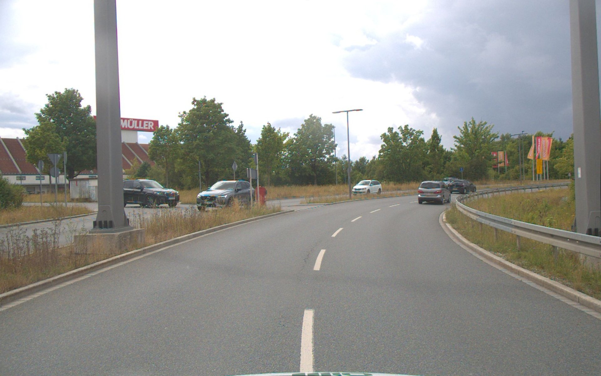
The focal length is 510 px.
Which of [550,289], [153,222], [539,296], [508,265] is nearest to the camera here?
[539,296]

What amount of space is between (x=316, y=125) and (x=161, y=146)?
888 inches

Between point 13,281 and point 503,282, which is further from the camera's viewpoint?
point 503,282

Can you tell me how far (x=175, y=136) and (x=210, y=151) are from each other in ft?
28.9

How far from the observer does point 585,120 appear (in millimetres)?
10728

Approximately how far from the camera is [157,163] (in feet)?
187

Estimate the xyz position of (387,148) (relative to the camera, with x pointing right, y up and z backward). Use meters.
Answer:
(11.88, 4.95, -73.33)

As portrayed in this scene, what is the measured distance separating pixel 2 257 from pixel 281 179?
2484 inches

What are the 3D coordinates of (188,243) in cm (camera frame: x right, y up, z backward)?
(-293, -140, -1265)

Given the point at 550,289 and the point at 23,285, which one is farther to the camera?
the point at 550,289

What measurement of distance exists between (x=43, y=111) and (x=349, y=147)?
3825 cm

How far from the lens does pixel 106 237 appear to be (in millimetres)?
11076

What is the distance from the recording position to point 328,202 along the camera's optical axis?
34.1 metres

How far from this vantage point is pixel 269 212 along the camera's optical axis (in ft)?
75.8

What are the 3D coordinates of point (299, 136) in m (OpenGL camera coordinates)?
(-0.85, 6.20, -68.37)

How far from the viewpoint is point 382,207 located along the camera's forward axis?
30621mm

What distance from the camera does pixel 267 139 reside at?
6111cm

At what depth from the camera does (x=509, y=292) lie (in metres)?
7.61

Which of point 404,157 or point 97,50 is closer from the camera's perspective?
point 97,50

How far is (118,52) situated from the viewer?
12.1 m

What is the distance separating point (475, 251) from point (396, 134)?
6620cm

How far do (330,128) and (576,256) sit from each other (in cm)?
6166

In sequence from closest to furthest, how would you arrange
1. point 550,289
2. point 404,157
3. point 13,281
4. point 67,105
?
1. point 13,281
2. point 550,289
3. point 67,105
4. point 404,157
